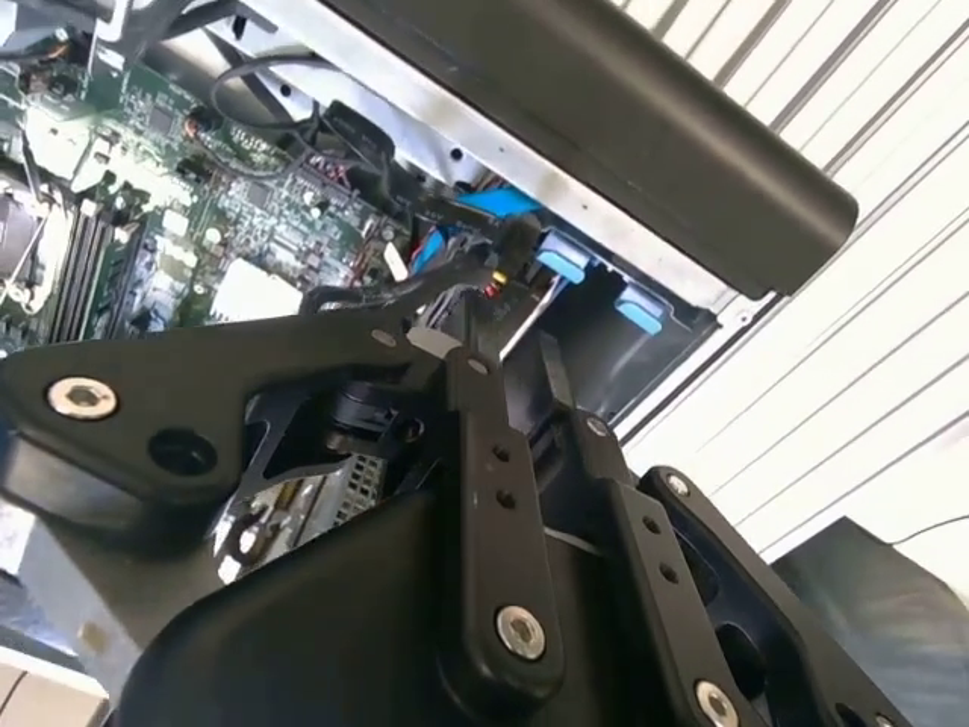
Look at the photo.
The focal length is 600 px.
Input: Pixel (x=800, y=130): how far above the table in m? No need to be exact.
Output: approximately 0.00 metres
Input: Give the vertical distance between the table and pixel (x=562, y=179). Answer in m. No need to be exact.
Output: approximately 0.16 metres
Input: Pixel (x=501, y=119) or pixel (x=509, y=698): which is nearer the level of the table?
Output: pixel (x=501, y=119)
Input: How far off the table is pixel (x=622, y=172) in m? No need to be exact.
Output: approximately 0.16 metres
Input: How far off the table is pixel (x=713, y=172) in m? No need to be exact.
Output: approximately 0.16 metres
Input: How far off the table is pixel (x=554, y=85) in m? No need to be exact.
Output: approximately 0.16 metres
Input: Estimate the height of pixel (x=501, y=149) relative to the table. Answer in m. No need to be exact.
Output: approximately 0.16 metres
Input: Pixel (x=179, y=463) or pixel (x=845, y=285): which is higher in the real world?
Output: pixel (x=179, y=463)
